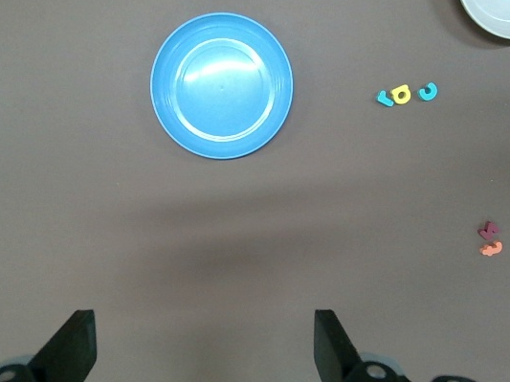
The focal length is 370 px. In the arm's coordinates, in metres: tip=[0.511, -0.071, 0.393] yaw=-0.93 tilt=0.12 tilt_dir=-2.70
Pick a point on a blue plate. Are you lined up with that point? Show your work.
Blue plate: at (221, 78)
Where the gripper would land: (229, 164)
Error right in the picture ≈ -0.008 m
Error up in the picture ≈ 0.125 m
Picture right, in the arm's axes = (cos(yaw), sin(yaw)) = (cos(-0.93), sin(-0.93)) = (0.598, -0.802)
Picture up, in the arm's axes = (-sin(yaw), cos(yaw)) = (0.802, 0.598)
Move = error right * picture right + error up * picture up = -0.008 * (0.598, -0.802) + 0.125 * (0.802, 0.598) = (0.095, 0.081) m
New position = tip + move = (0.511, -0.071) + (0.095, 0.081) = (0.606, 0.010) m
Length of the move = sqrt(0.095^2 + 0.081^2) = 0.125 m
Lined up (within 0.02 m)? 0.125 >= 0.02, so no
